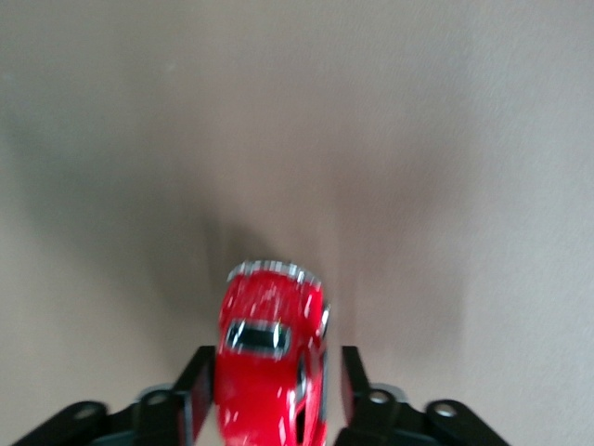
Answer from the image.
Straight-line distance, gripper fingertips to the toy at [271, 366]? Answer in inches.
about 1.6 in
